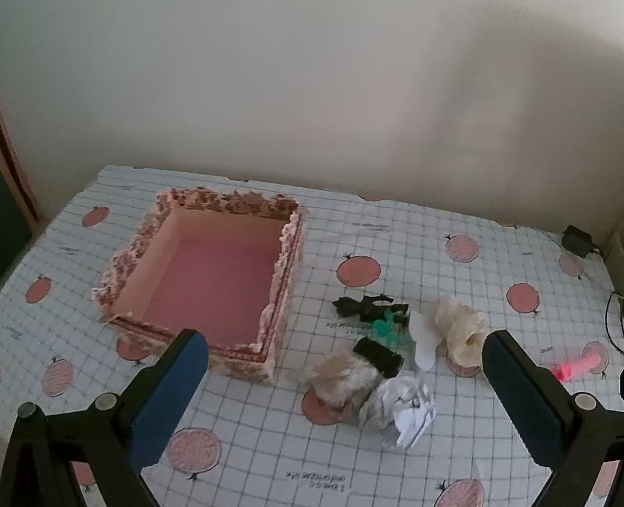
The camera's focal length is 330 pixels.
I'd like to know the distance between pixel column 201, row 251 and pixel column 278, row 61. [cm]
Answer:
38.2
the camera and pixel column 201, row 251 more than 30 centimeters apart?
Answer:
Yep
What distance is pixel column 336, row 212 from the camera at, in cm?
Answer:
61.4
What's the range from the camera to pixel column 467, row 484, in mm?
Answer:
287
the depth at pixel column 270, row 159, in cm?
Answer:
71.3
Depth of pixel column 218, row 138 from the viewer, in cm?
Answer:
70.4
